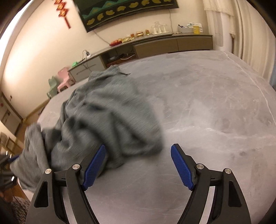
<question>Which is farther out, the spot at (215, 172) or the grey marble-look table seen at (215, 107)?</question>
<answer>the grey marble-look table seen at (215, 107)</answer>
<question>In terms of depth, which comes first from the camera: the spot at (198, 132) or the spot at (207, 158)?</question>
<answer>the spot at (207, 158)</answer>
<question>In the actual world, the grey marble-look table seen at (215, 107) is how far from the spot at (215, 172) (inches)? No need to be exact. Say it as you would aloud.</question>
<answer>seven inches</answer>
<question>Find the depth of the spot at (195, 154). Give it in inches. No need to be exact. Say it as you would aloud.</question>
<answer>six inches</answer>
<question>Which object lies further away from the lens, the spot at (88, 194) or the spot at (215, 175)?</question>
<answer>the spot at (88, 194)</answer>
